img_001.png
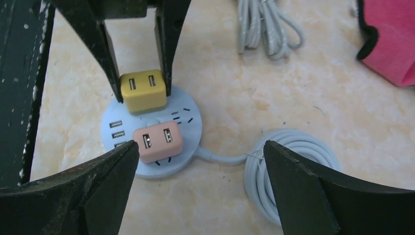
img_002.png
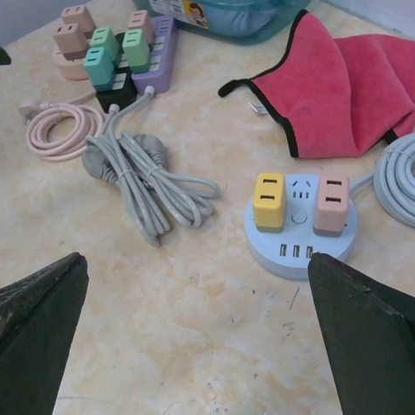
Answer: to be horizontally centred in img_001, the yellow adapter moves right.
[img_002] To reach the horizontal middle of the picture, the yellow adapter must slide left.
